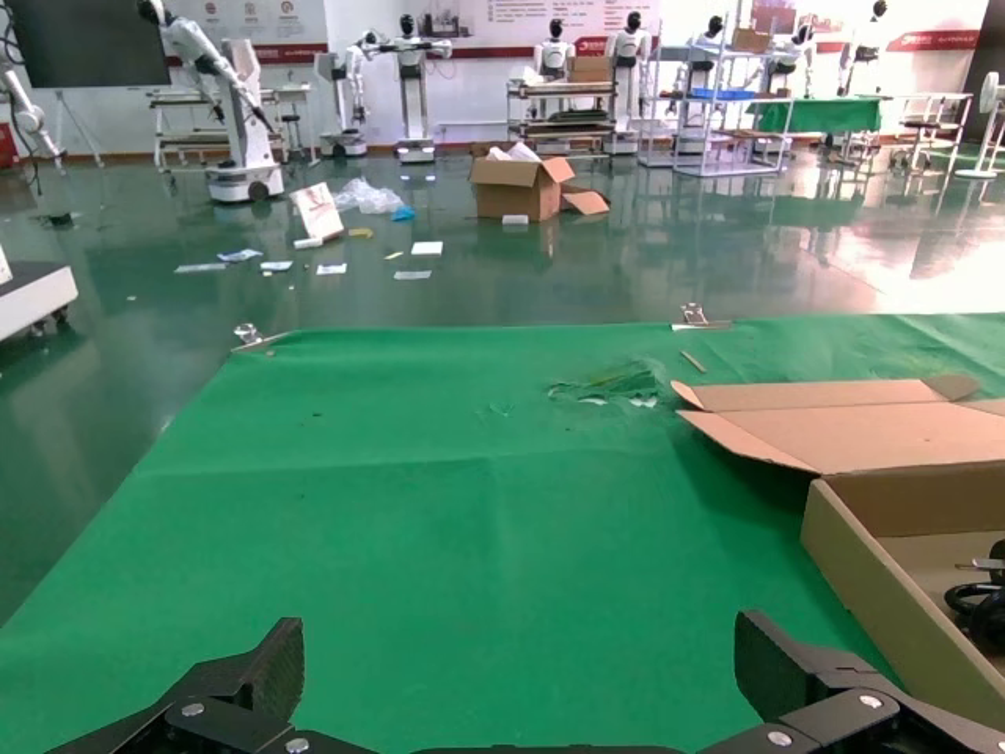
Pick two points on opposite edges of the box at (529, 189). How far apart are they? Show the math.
Actual size ≈ 54.9 cm
Edges: (476, 190), (559, 189)
Size in the image = sqrt((559 - 476)^2 + (190 - 189)^2) = 83 px
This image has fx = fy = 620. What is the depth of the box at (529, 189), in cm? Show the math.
Distance from the camera = focal length * actual size / size in the image = 620 * 54.9 / 83 = 410.1 cm
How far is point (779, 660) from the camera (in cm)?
13.8
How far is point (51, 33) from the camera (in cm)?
419.7
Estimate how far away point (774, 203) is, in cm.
428.4
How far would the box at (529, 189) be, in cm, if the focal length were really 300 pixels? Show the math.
Distance from the camera = focal length * actual size / size in the image = 300 * 54.9 / 83 = 198.4 cm
